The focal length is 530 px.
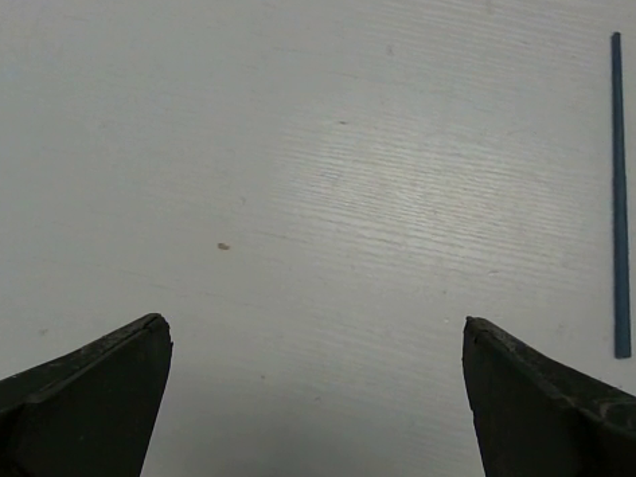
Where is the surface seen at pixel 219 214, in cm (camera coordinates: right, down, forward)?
(-5.8, -1.4, 31.8)

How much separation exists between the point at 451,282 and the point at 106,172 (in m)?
0.217

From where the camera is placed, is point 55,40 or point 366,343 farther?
point 55,40

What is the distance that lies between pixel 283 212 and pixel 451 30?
0.148 meters

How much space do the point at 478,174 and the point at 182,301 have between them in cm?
18.9

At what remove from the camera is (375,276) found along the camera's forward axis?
1.001 feet

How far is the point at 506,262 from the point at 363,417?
121 mm

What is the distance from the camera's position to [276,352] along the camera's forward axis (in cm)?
30.5

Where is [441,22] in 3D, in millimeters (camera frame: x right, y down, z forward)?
(74, -129, 319)

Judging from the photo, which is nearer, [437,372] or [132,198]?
[437,372]

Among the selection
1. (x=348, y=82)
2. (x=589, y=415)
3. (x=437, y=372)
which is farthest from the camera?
(x=348, y=82)

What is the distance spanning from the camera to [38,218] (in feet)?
1.075

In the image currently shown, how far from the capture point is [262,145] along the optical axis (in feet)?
1.049

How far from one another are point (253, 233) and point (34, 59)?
0.586 feet

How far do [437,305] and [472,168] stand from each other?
0.082 meters

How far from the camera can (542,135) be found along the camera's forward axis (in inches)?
12.04

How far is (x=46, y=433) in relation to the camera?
0.087 meters

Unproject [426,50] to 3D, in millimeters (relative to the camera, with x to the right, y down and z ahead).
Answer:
(65, -111, 318)

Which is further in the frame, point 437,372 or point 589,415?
point 437,372

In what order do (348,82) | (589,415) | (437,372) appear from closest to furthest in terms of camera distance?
(589,415) → (437,372) → (348,82)

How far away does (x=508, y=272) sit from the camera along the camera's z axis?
0.979 feet

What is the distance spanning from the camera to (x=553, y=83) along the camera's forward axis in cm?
30.9

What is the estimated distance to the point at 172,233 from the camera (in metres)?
0.319
